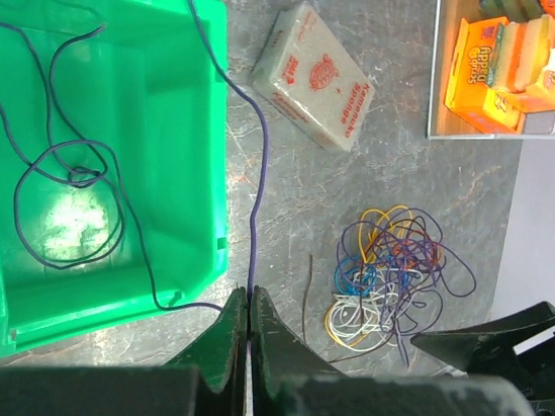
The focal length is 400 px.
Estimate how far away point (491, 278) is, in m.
0.72
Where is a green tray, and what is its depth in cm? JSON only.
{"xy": [159, 121], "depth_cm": 24.2}
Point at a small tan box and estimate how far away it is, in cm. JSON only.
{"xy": [314, 76], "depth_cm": 31.1}
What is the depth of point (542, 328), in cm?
34.0
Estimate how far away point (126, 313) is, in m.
0.23
